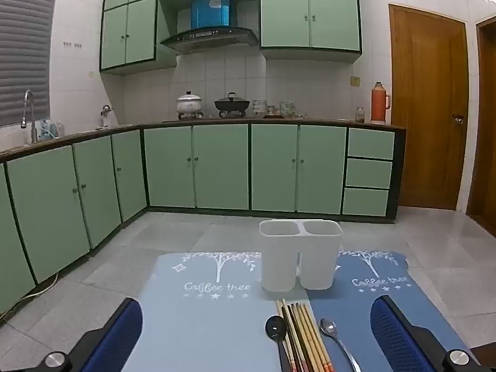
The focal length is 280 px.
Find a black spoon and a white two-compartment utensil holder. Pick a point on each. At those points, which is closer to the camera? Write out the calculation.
Black spoon: at (275, 327), depth: about 42.5 cm
White two-compartment utensil holder: at (303, 248), depth: about 50.7 cm
Compare the depths: 42.5 < 50.7
Closer to the camera: black spoon
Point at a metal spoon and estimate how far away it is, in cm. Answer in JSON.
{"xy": [329, 329], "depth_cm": 42.0}
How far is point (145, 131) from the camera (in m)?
2.20
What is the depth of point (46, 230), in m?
1.25
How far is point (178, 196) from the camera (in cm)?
236.6
